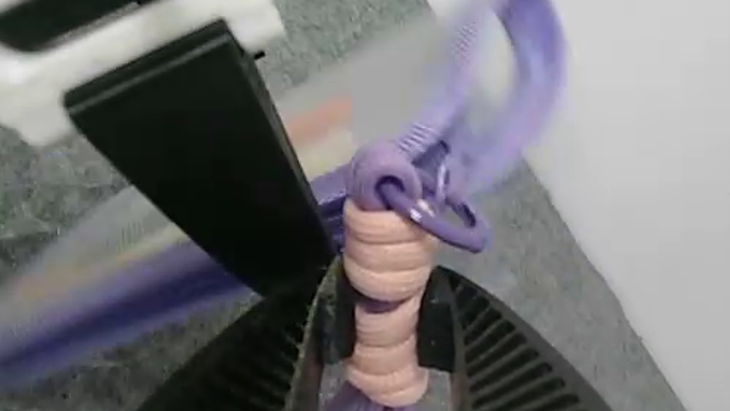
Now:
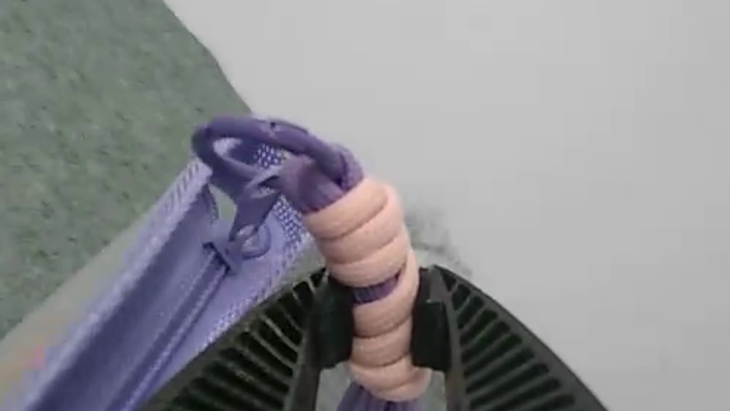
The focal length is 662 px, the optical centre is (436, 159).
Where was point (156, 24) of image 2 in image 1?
out of view
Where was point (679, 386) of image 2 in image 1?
out of view
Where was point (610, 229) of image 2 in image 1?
[718, 72]
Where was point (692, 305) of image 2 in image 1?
out of view
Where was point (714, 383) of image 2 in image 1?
out of view
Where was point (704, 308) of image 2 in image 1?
out of view
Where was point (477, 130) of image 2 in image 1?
out of view
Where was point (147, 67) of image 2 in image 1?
out of view
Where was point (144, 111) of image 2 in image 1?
out of view
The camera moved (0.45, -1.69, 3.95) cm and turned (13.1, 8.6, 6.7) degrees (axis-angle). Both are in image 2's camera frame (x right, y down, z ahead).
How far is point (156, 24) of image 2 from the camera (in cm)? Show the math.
Match in image 1: out of view, so can't triangulate
Estimated depth ~ 51.4 cm
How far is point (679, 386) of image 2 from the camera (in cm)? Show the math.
Match in image 1: out of view, so can't triangulate
Estimated depth ~ 45.1 cm
